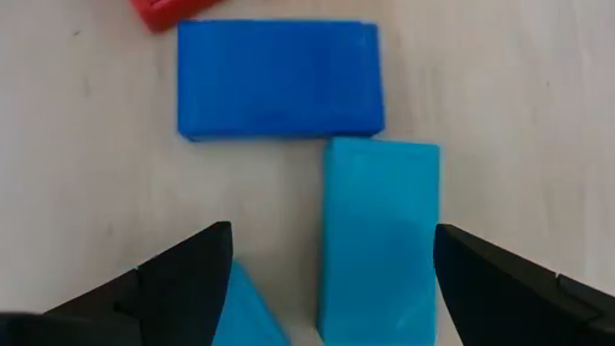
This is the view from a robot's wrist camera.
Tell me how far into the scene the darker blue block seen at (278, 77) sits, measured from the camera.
117 millimetres.
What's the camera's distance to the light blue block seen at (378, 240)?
118 millimetres.
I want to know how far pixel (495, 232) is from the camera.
140 millimetres.
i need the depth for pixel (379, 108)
121 millimetres.
